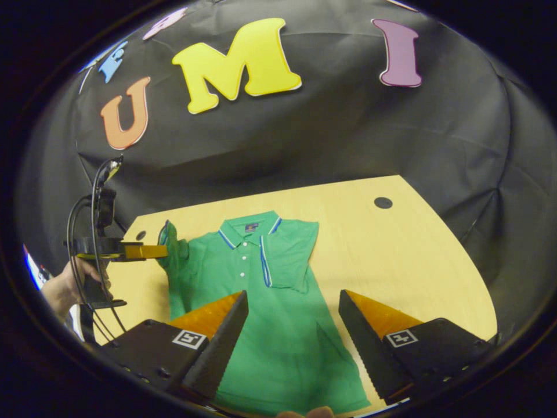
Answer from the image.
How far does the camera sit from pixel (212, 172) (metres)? 0.611 metres
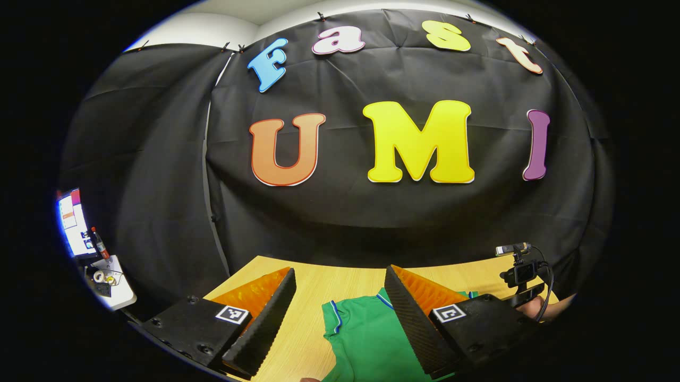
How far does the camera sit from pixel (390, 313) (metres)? 0.287 metres
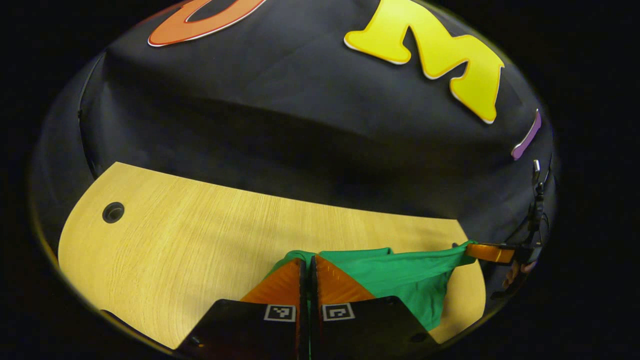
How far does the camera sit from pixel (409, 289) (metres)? 0.151 metres
